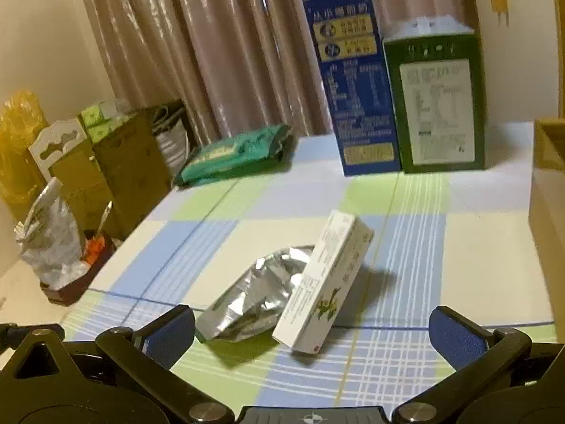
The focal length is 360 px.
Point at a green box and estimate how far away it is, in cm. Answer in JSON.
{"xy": [431, 54], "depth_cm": 40.3}
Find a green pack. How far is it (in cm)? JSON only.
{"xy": [261, 149], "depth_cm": 61.5}
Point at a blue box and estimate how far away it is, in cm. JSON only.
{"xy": [346, 37], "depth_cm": 42.6}
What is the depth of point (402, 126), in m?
0.478
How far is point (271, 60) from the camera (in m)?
1.388
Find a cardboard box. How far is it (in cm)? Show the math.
Location: (311, 309)
Edge pixels: (292, 349), (356, 217)
Apparent size = sqrt((356 - 292)**2 + (349 - 217)**2) = 147 px
Actual size ~ 12.4 cm
Depth = focal length * actual size / apparent size = 360 * 12.4 / 147 = 30.4 cm
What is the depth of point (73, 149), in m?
1.134
